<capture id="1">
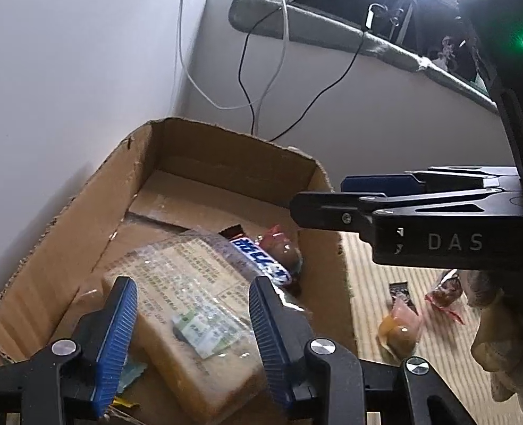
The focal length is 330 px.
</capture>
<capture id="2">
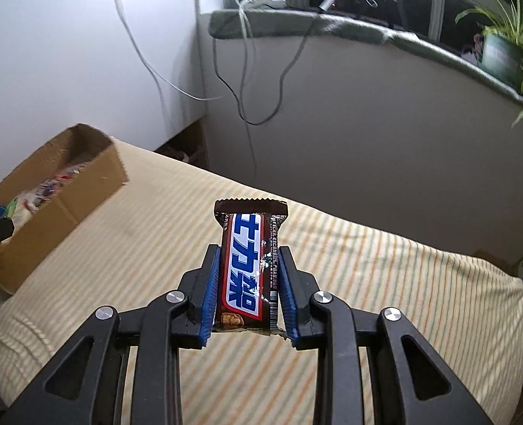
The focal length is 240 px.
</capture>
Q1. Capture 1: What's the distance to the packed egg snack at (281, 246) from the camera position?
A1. Roughly 265 millimetres

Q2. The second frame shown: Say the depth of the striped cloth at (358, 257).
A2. Roughly 222 millimetres

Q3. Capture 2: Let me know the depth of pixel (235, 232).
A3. Roughly 118 millimetres

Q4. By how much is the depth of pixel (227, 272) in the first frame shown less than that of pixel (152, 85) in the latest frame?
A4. 257 millimetres

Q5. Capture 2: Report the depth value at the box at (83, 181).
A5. Roughly 218 millimetres

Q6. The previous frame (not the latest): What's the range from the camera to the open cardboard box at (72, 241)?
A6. Roughly 172 millimetres

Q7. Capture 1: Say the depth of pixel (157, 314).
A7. Roughly 158 millimetres

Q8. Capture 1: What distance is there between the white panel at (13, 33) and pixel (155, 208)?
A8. Roughly 188 millimetres

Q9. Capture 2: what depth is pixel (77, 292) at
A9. Roughly 182 millimetres

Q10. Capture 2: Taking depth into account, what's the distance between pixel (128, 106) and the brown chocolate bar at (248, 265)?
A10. Roughly 494 millimetres

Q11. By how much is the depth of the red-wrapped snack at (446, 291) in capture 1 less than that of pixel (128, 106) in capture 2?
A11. 137 millimetres

